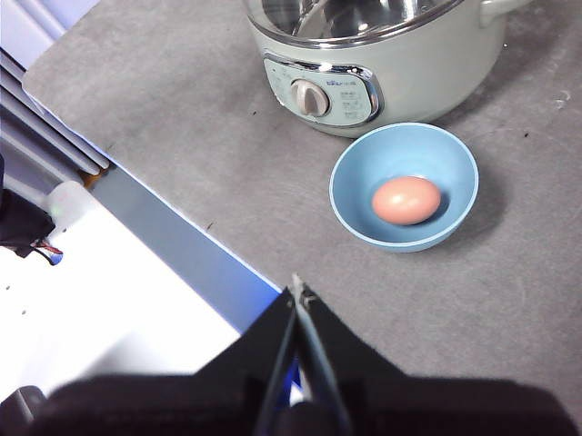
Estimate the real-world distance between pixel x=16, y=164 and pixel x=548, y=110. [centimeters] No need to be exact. 156 cm
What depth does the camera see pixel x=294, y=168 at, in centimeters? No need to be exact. 45 cm
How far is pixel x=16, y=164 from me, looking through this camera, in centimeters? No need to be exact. 140 cm
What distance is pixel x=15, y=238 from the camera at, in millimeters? 476 mm
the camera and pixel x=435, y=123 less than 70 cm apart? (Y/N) Y
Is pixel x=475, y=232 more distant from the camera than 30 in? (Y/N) N
